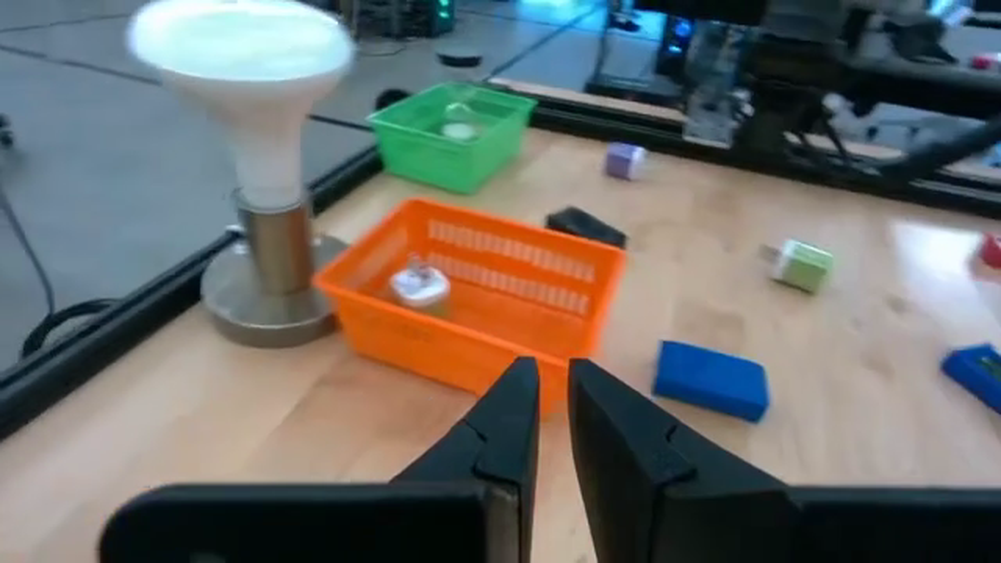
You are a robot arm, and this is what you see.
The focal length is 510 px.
Prompt: Please, the length of the blue block at pixel (712, 377) (meters)? Number only.
Response: 0.063

